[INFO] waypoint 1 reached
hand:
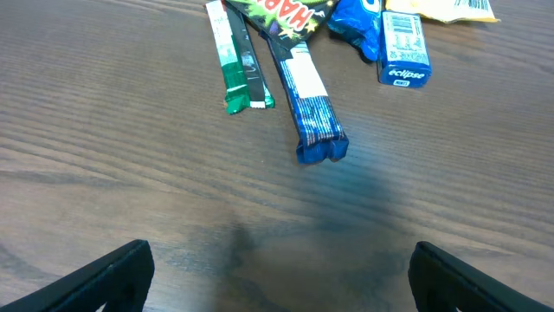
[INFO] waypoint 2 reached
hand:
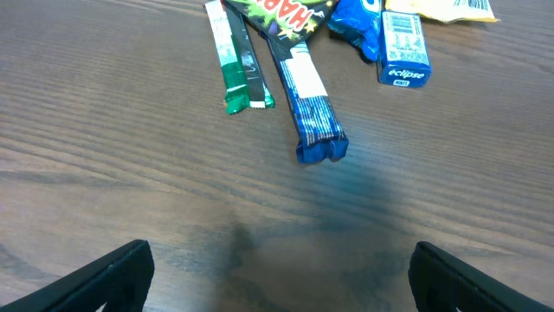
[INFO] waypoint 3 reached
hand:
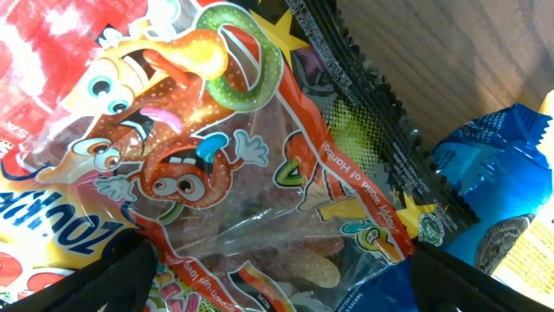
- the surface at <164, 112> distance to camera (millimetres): 75
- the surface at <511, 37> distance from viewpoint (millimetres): 144
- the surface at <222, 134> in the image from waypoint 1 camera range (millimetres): 213
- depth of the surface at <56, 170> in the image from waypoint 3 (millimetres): 74
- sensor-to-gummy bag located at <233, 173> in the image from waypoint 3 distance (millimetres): 84
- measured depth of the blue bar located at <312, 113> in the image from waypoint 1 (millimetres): 201
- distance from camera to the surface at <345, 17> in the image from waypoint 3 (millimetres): 114
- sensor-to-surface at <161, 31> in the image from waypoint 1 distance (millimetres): 265
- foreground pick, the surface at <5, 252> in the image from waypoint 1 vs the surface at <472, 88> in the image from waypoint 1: surface at <5, 252> in the image from waypoint 1
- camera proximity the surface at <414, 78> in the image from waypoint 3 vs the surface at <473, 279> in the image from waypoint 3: surface at <473, 279> in the image from waypoint 3
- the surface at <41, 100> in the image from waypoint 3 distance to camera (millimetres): 69
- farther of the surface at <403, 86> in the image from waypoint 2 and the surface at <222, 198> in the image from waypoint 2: surface at <403, 86> in the image from waypoint 2
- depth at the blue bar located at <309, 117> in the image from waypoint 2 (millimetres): 199
